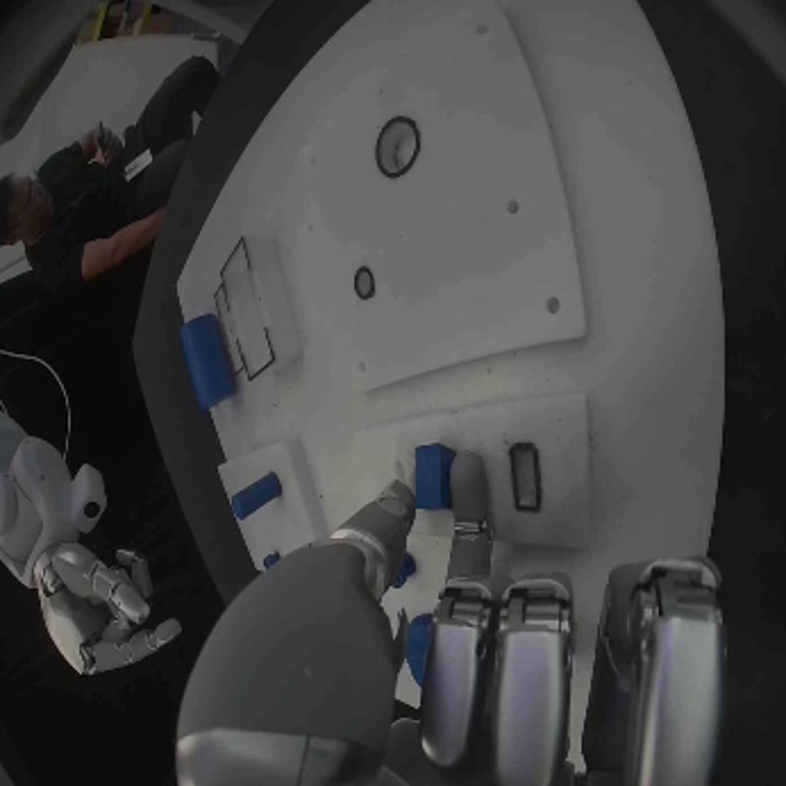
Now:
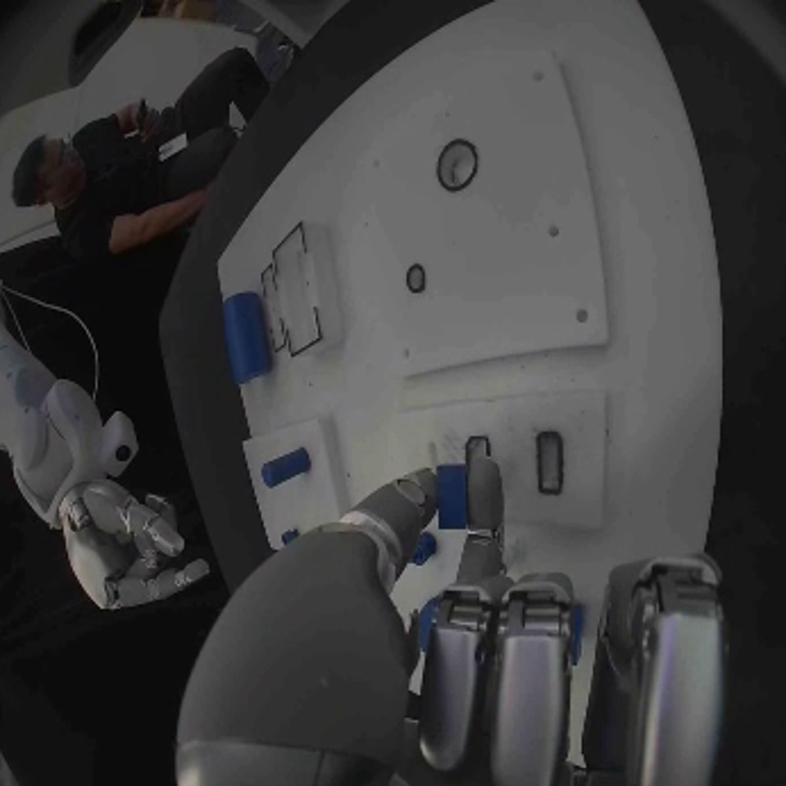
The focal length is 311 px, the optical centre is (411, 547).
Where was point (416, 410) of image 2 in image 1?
[379, 427]
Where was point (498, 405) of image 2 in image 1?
[465, 417]
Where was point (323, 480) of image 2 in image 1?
[296, 504]
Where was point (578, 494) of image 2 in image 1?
[559, 510]
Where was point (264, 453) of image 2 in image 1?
[237, 479]
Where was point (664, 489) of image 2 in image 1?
[658, 497]
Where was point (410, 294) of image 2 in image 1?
[360, 300]
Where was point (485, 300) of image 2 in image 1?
[441, 300]
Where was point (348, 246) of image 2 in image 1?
[296, 254]
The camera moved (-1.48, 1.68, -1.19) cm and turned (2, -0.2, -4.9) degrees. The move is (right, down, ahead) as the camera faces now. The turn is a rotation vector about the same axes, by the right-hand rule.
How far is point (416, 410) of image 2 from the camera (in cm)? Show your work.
Same point in image 1: (379, 427)
Lens distortion: too large to triangulate
Estimated depth ≈ 16.8 cm
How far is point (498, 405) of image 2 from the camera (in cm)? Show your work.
Same point in image 1: (465, 417)
Lens distortion: too large to triangulate
Estimated depth ≈ 13.8 cm
